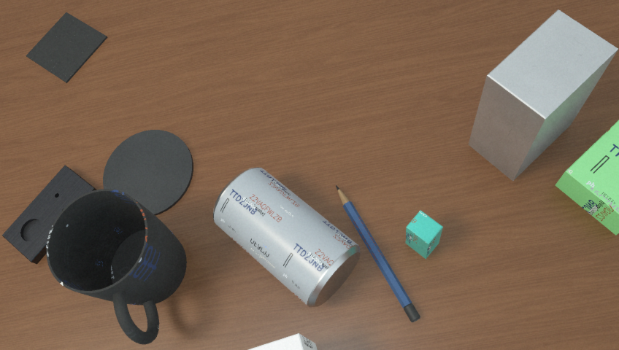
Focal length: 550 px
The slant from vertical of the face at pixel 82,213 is 1°.
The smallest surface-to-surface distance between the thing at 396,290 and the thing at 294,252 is 1.6 cm.
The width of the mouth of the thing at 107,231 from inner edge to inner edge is 8.1 cm.
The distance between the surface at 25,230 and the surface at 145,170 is 13.3 cm.
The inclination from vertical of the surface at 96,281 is 4°.
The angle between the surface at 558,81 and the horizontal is 0°.
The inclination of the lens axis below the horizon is 67°.
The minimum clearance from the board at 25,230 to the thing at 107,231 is 6.1 cm.
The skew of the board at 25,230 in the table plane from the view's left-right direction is 53°.
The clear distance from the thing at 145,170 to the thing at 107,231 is 1.4 cm.
